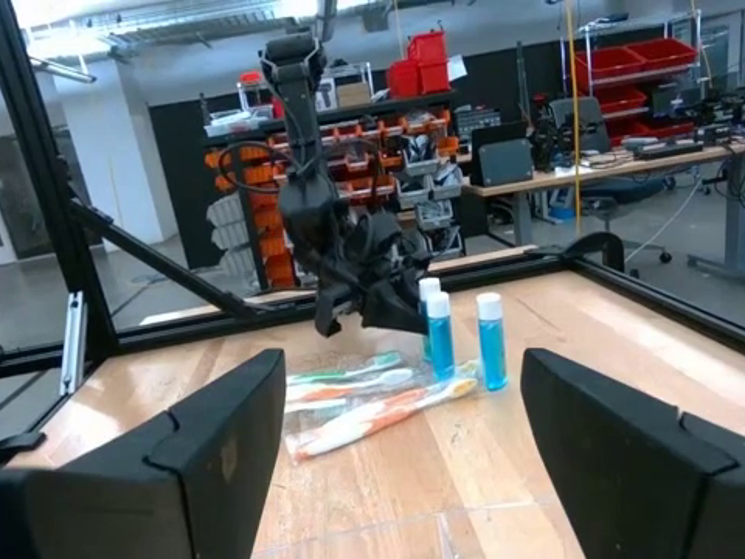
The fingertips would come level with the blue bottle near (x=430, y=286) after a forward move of 0.377 m.
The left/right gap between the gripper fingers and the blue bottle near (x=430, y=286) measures 0.065 m right.
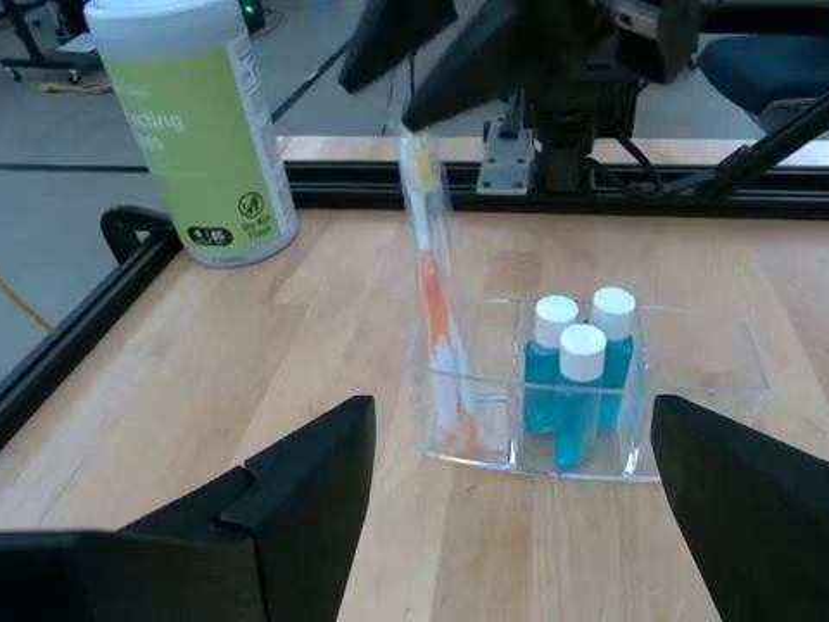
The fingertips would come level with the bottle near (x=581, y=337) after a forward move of 0.159 m.
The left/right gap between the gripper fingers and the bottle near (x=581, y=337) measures 0.048 m right.
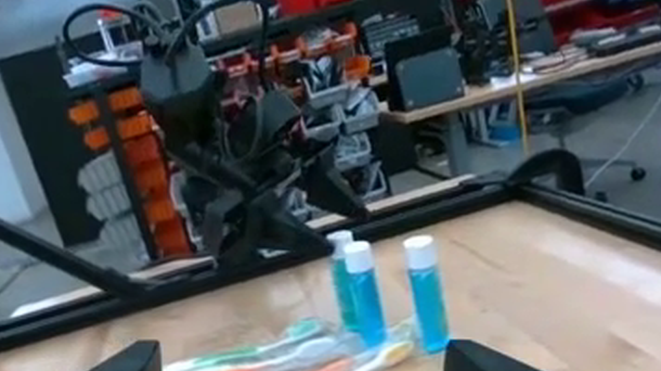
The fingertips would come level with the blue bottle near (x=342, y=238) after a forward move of 0.385 m.
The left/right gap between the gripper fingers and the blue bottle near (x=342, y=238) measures 0.071 m right.
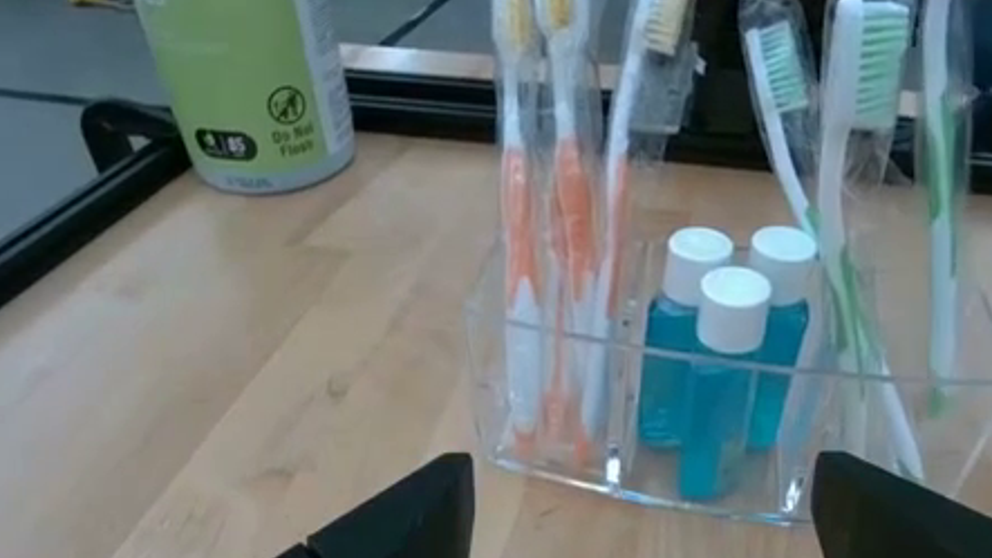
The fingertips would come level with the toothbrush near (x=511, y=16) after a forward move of 0.181 m.
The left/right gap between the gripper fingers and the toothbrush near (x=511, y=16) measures 0.033 m left.
